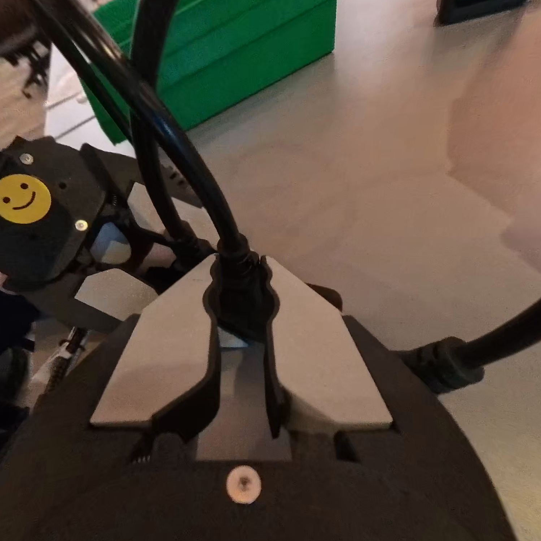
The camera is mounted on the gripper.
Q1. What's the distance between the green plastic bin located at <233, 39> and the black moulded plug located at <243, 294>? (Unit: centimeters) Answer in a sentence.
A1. Measured point to point, the green plastic bin located at <233, 39> and the black moulded plug located at <243, 294> are 29.7cm apart.

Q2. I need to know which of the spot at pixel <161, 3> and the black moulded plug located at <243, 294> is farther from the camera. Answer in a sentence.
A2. Between the black moulded plug located at <243, 294> and the spot at pixel <161, 3>, the one that lies farther from the camera is the black moulded plug located at <243, 294>.

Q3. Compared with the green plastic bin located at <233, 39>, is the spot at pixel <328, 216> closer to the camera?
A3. yes

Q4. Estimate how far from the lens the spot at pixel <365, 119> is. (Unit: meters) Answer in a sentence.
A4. Looking through the camera, the spot at pixel <365, 119> is about 0.286m away.

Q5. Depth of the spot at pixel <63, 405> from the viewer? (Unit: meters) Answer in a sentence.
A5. The distance between the lens and the spot at pixel <63, 405> is 0.061m.

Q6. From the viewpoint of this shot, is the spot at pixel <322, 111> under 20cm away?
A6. no

